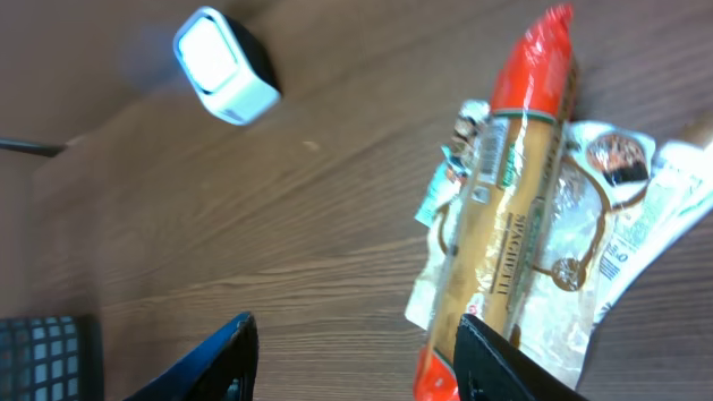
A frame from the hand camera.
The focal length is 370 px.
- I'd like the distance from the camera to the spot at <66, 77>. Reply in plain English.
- The depth is 25.5 inches.
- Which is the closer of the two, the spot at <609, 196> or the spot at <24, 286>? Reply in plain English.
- Looks like the spot at <609, 196>.
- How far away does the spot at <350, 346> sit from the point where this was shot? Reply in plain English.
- 16.3 inches, roughly.
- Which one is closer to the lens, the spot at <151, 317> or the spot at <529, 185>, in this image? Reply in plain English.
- The spot at <529, 185>, I think.
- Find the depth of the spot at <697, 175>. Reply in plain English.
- About 9.6 inches.
